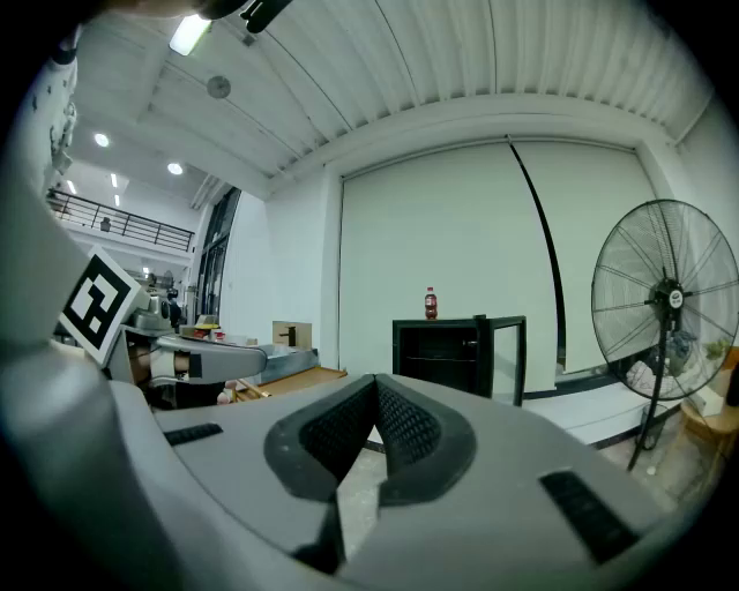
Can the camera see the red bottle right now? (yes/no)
Yes.
